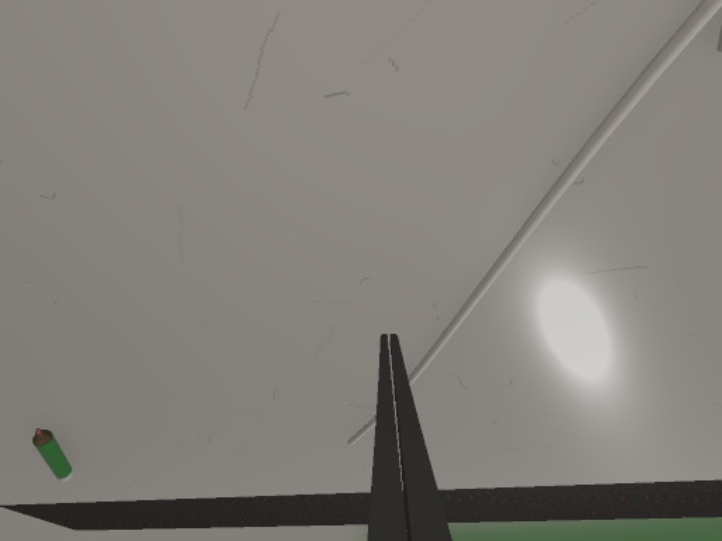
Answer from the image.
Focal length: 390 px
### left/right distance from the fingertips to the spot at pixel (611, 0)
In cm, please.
right: 5.2 cm

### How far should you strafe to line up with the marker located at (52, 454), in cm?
left: 24.7 cm

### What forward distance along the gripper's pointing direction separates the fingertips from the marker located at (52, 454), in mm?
approx. 38 mm

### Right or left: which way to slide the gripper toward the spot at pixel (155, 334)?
left

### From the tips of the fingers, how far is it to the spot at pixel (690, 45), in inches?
approx. 4.5 in

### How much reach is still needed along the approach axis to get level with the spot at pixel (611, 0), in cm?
approx. 3.7 cm

